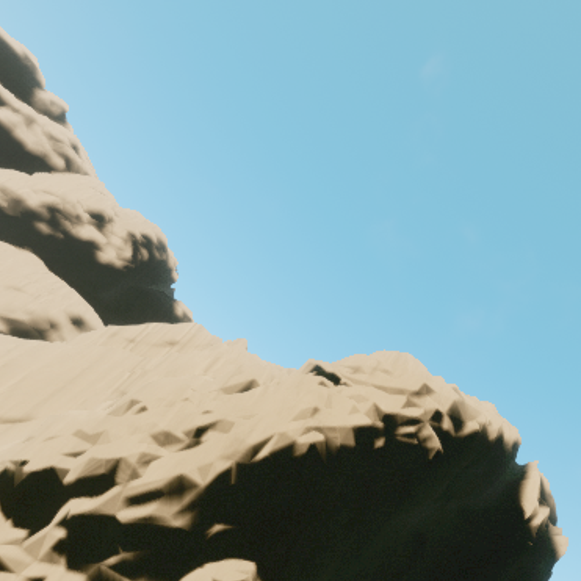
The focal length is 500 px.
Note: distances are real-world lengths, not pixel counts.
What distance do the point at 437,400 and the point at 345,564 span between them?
7010mm

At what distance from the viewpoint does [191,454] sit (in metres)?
16.4

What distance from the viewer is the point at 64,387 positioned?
29.8m

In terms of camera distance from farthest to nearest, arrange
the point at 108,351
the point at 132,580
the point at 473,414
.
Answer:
the point at 108,351 > the point at 473,414 > the point at 132,580

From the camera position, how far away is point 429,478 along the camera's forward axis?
59.3ft

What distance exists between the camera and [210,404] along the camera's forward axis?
17.8m

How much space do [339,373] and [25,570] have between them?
12028mm

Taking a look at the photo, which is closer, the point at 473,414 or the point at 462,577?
the point at 462,577

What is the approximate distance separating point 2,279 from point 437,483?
73734 millimetres

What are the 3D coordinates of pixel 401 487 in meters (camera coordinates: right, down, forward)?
(4.10, 7.23, 17.52)

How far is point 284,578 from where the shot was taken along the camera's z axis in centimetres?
1421

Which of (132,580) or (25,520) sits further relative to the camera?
(25,520)

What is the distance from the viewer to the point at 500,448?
20289mm

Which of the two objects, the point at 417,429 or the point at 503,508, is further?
the point at 503,508

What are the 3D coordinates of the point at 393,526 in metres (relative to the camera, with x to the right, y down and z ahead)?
(3.94, 8.94, 18.06)

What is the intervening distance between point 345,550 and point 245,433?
5398 millimetres

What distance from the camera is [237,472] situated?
610 inches

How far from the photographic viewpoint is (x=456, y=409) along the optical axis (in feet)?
63.5

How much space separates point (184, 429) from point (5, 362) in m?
18.3

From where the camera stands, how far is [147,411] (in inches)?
744

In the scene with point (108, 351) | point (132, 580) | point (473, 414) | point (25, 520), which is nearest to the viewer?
point (132, 580)

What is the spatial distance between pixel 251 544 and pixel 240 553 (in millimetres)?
432

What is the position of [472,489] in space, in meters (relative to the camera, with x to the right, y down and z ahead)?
(7.86, 8.61, 20.42)
